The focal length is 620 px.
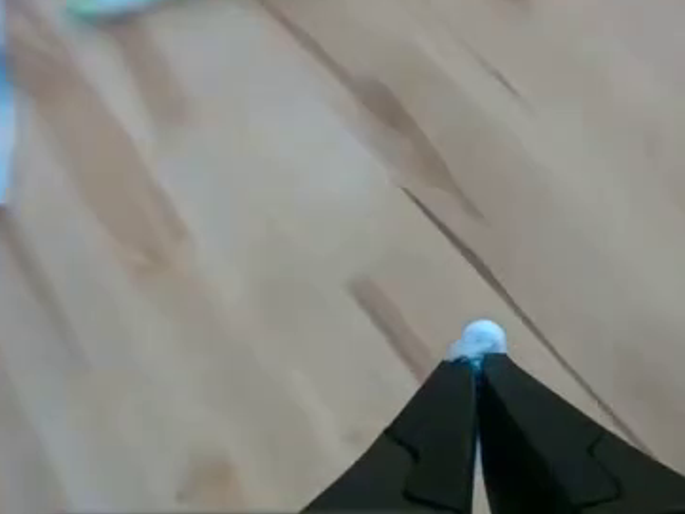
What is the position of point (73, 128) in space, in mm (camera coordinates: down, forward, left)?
(-70, 366, 146)

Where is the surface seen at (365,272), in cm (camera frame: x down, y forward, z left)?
(0.6, 24.8, -1.0)

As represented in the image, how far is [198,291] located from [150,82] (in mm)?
119

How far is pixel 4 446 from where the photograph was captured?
1.132 ft

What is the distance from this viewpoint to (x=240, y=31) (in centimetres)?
31.1

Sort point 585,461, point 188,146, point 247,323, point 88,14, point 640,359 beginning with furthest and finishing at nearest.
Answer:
point 88,14
point 188,146
point 247,323
point 640,359
point 585,461

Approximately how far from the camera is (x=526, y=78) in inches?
8.92

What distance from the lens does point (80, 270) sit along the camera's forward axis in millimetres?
339

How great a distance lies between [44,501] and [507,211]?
268mm

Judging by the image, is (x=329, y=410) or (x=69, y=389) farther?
(x=69, y=389)

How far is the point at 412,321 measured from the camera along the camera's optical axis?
23.3 cm

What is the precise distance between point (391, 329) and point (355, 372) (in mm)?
23

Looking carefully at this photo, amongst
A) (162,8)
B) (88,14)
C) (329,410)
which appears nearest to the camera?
(329,410)

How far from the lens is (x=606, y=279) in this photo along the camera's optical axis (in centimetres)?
19.7

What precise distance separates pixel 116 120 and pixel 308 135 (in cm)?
12.7

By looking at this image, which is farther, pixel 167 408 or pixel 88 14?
pixel 88 14

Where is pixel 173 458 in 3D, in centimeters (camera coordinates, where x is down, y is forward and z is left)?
(8.9, 28.2, 7.4)

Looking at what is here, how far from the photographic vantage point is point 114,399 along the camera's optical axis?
309mm

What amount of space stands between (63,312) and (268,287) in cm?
13.2

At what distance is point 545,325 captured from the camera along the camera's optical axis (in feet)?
0.673

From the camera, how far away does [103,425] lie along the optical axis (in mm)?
309

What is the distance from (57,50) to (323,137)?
8.11 inches

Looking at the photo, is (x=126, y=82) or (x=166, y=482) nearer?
(x=166, y=482)
